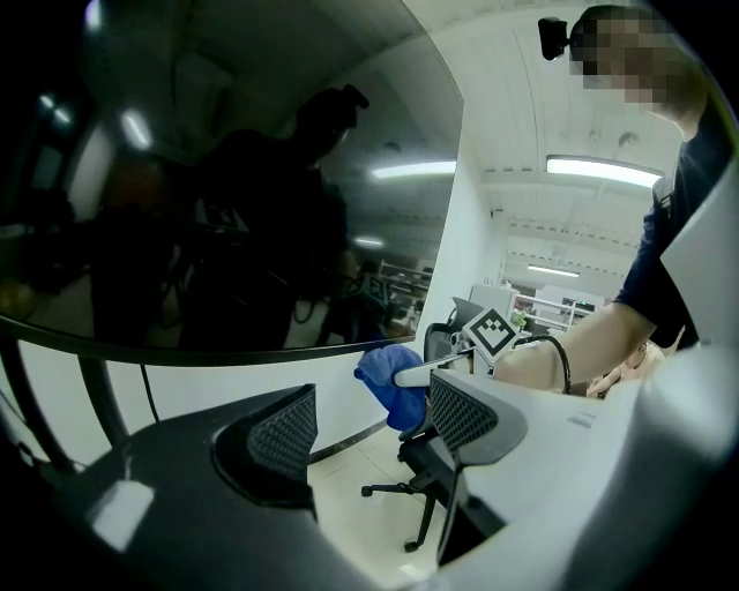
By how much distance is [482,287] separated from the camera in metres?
2.01

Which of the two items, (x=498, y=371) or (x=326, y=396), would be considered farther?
(x=326, y=396)

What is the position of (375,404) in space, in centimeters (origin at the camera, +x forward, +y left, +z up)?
(104.0, -2.4, -75.2)

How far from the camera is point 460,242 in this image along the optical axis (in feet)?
4.90

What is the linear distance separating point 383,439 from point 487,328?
1371mm

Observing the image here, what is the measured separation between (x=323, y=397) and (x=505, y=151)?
8.717 feet

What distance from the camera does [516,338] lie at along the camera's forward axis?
201 mm

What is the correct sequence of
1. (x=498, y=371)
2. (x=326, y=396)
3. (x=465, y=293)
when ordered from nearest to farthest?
(x=498, y=371)
(x=326, y=396)
(x=465, y=293)

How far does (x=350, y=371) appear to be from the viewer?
2.639ft

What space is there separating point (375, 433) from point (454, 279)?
148.6 cm

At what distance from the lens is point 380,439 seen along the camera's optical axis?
1.07m

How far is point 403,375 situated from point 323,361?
1.802 feet

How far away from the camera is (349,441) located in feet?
3.02

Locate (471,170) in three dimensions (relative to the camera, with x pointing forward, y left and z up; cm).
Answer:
(146.3, -104.6, 128.5)

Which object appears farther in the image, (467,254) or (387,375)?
(467,254)

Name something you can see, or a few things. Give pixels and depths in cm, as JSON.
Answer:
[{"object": "cloth", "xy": [392, 386], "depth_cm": 23.4}]

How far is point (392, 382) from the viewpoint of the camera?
23.3 cm

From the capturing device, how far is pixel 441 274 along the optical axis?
1.33m
